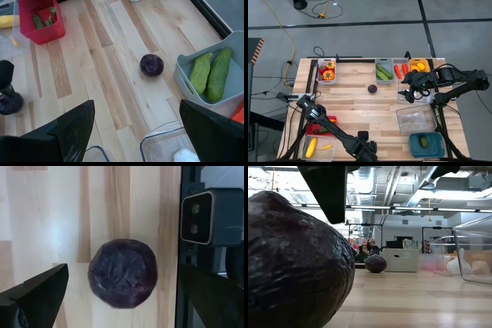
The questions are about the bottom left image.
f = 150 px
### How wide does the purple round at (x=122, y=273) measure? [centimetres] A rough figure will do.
6 centimeters

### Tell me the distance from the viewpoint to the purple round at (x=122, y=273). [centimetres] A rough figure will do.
12 centimeters

